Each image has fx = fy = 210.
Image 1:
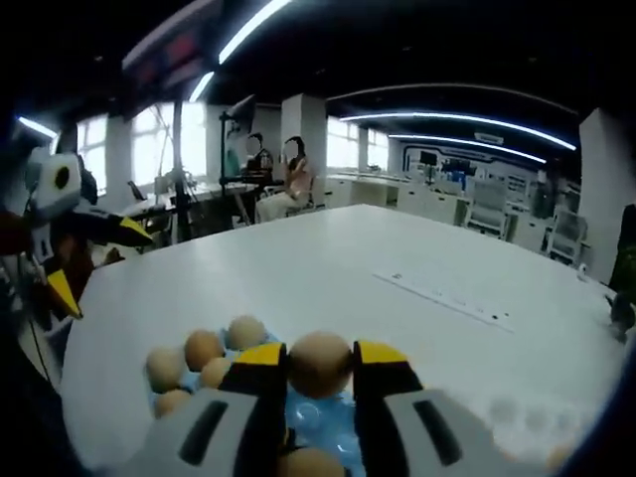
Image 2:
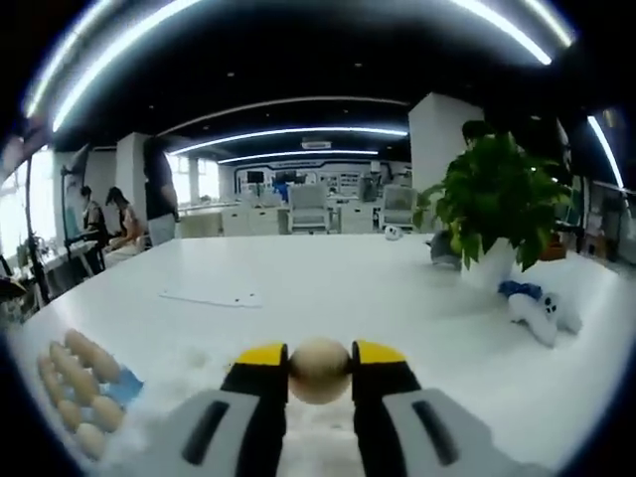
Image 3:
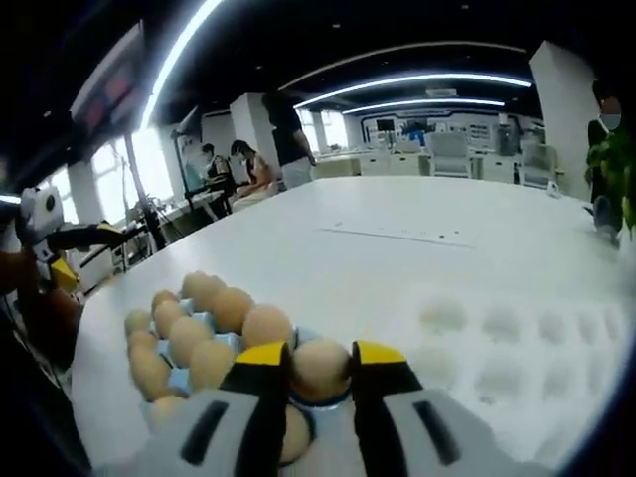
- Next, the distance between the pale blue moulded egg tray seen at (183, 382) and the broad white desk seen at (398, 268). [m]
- Approximately 0.25 m
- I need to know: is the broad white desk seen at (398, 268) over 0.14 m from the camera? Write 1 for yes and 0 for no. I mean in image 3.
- 1
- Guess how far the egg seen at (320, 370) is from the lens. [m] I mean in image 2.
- Approximately 0.09 m
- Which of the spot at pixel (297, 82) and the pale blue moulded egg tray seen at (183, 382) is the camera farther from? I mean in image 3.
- The spot at pixel (297, 82)
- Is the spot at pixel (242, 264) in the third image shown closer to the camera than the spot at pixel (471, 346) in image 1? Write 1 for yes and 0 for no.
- 0
